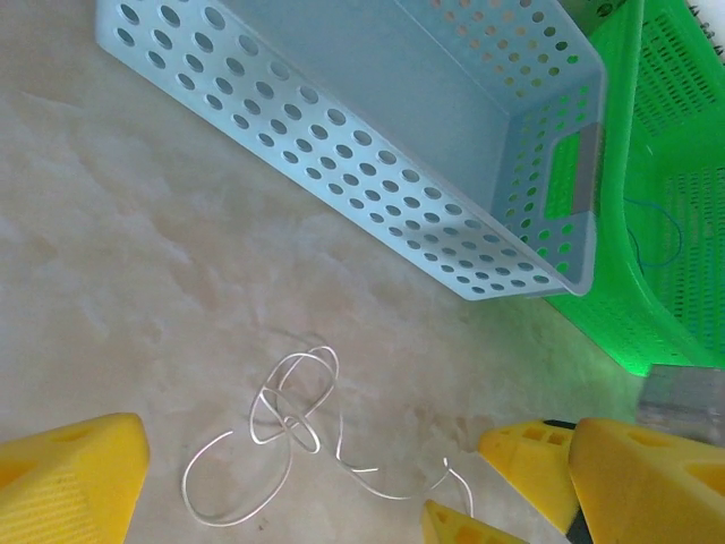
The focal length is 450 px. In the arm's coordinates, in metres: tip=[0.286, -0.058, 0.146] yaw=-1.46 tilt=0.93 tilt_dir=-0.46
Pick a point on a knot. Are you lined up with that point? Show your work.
Knot: at (290, 424)
Spot straight below the gripper: (180, 419)
Offset right in the image: about 0.055 m
Offset up in the image: about -0.003 m
Image right, in the arm's axes = (cos(yaw), sin(yaw)) = (cos(-1.46), sin(-1.46)) = (0.111, -0.994)
Image up, in the arm's axes = (-sin(yaw), cos(yaw)) = (0.994, 0.111)
Move = offset right * image right + offset up * image up = 0.055 * (0.111, -0.994) + (-0.003) * (0.994, 0.111) = (0.003, -0.055) m
New position = tip + move = (0.286, -0.058) + (0.003, -0.055) = (0.289, -0.113) m
Distance to move = sqrt(0.003^2 + (-0.055)^2) = 0.055 m
Lined up (within 0.02 m)? 0.055 >= 0.02, so no
